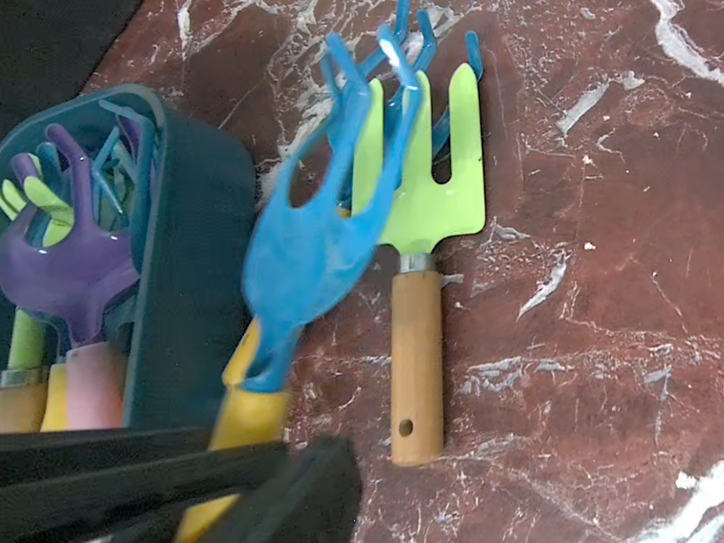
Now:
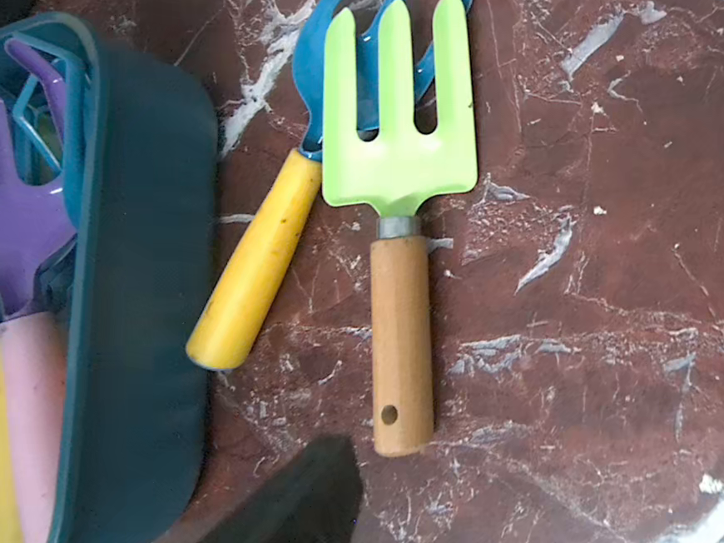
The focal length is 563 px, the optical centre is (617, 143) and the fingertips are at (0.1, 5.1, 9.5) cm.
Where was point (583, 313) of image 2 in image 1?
[576, 335]
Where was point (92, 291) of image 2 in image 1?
[150, 321]
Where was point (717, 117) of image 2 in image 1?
[687, 165]
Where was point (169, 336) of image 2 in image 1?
[211, 362]
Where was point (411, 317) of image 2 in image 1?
[425, 341]
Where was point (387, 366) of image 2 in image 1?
[404, 384]
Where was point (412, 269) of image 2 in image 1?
[427, 299]
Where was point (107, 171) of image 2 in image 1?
[168, 217]
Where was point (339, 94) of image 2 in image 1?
[368, 150]
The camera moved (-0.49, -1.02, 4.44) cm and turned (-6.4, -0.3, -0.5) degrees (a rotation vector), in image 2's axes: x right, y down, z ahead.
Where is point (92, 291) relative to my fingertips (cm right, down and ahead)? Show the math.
In image 1: (150, 321)
Lens distortion: small
Without the rotation = (150, 321) rotated by (6.4, 0.3, 0.5) degrees = (167, 249)
Disparity in x = 167 - 92 = 75 px
Pixels from centre = 167 - 617 = -450 px
Depth = (focal length * move right - pixels from centre * move ahead) / disparity = (563 * (-0.49) - (-450) * 4.44) / 75 = (-275.87 - (-1998)) / 75 = 1722.13 / 75 = 23.0 cm
Right of the camera ≈ -21.5 cm
Down from the camera ≈ 5.7 cm
Offset = (right, down, depth) - fingertips = (-21.5, 5.7, 23.0) - (0.1, 5.1, 9.5) = (-21.6, 0.6, 13.5) cm
Would the fingertips close on that exact spot? no
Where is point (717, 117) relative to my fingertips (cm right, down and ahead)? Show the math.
In image 1: (687, 165)
Lens distortion: small
Without the rotation = (687, 165) rotated by (6.4, 0.3, 0.5) degrees = (690, 103)
Disparity in x = 690 - 717 = -27 px
Pixels from centre = 690 - 617 = 73 px
Depth = (focal length * move right - pixels from centre * move ahead) / disparity = (563 * (-0.49) - 73 * 4.44) / (-27) = (-275.87 - 324.12) / (-27) = -599.99 / (-27) = 22.2 cm
Right of the camera = (x - centre x) * depth / focal length = (717 - 617) * 22.2 / 563 = 3.9 cm
Down from the camera = (y - centre y) * depth / focal length = (117 - 143) * 22.2 / 563 = -1.0 cm
Offset = (right, down, depth) - fingertips = (3.9, -1.0, 22.2) - (0.1, 5.1, 9.5) = (3.8, -6.1, 12.7) cm
Would the fingertips close on that exact spot? no
